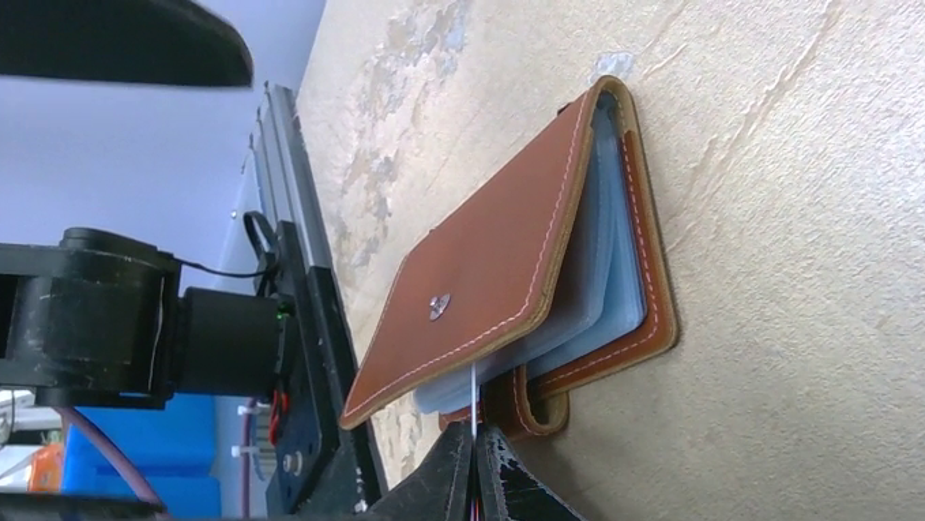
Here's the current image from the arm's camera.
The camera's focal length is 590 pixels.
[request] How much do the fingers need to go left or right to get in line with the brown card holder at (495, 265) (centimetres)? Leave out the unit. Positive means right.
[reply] 0.5
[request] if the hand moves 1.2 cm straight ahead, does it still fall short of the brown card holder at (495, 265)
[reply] yes
